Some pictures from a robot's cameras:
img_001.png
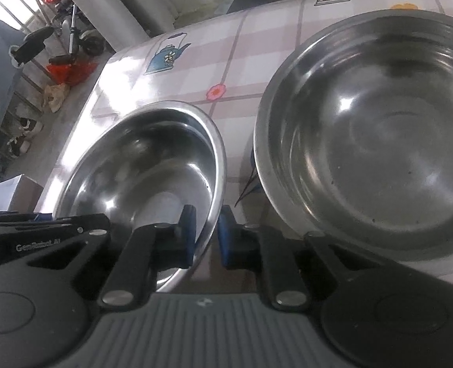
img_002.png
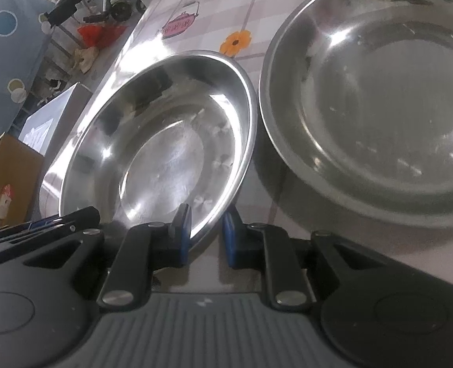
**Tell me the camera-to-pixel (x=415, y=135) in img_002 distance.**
0.143 m.

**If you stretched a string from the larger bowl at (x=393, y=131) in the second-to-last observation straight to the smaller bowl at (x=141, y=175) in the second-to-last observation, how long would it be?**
0.174 m.

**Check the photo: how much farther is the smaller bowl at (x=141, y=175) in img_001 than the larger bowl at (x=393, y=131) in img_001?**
0.037 m.

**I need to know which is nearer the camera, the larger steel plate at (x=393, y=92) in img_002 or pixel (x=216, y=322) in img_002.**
Pixel (x=216, y=322) in img_002.

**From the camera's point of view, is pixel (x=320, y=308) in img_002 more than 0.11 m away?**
No.

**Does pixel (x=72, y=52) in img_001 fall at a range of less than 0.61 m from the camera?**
No.

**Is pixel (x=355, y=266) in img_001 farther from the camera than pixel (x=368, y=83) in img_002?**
No.

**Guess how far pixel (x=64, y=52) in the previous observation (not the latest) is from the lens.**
1.521 m.

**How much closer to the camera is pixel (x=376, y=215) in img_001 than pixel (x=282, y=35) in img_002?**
0.031 m.

